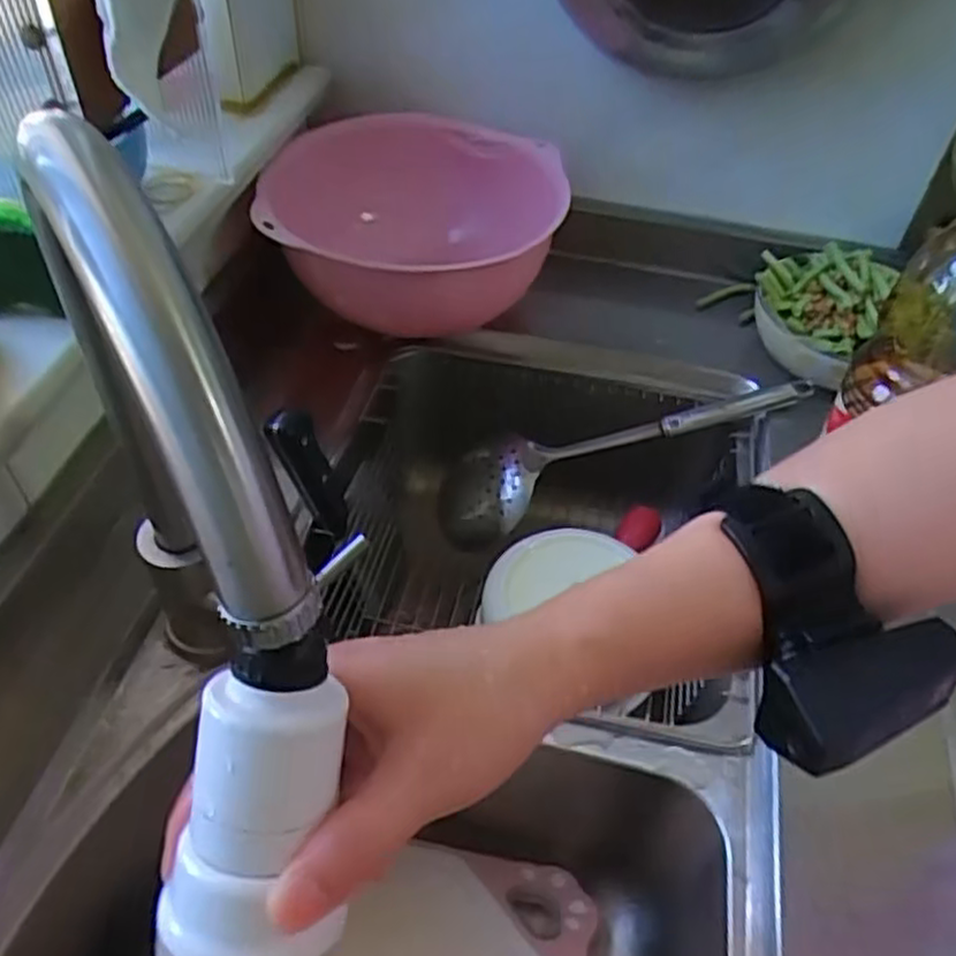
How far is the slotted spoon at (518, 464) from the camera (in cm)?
67.7
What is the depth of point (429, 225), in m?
0.617
